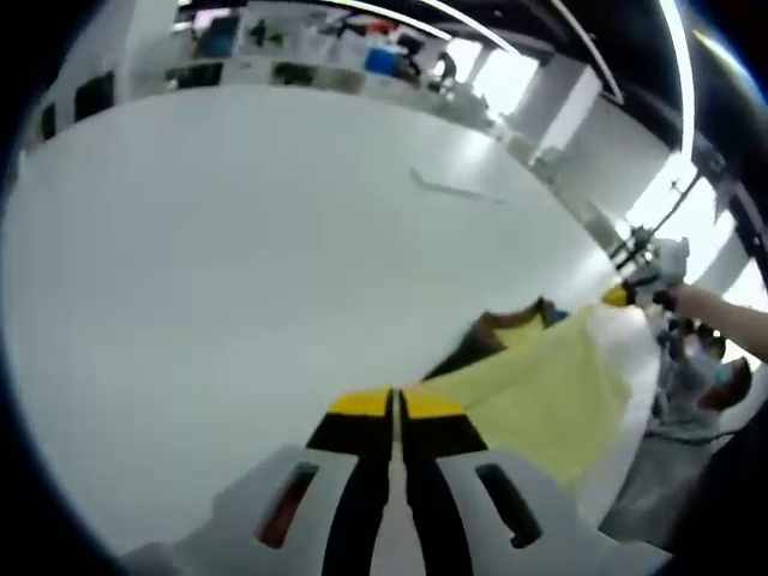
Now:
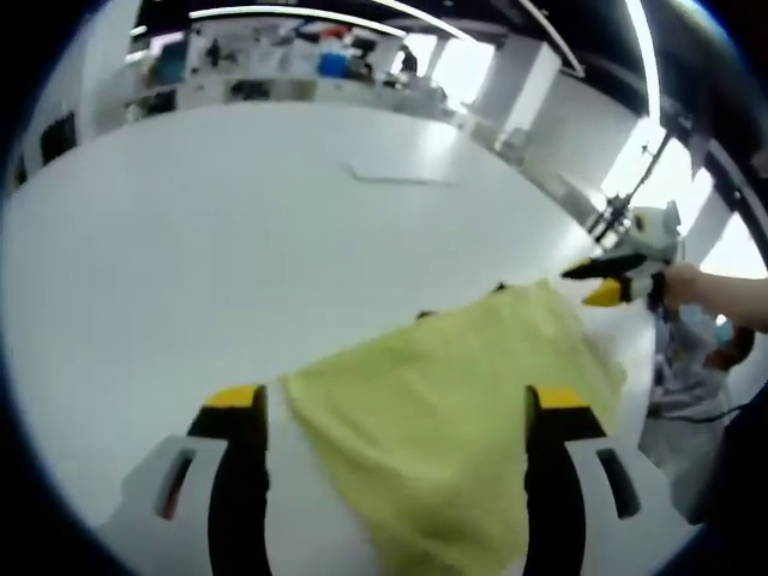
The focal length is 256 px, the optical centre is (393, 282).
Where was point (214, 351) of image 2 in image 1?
[297, 324]
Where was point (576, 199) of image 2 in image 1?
[602, 226]
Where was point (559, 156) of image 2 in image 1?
[590, 180]
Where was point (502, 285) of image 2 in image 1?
[541, 300]
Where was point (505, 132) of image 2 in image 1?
[540, 150]
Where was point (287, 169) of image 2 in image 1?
[355, 163]
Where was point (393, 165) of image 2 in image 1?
[448, 173]
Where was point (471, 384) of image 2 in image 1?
[514, 378]
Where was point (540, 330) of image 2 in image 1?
[567, 342]
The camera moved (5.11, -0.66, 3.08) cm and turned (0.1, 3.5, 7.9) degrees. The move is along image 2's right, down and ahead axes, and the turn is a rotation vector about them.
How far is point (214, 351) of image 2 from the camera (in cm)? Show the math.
Match in image 1: (297, 324)
Lens distortion: too large to triangulate
Depth: about 14.6 cm
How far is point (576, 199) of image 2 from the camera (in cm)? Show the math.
Match in image 1: (602, 226)
Lens distortion: too large to triangulate
Depth: about 178.5 cm
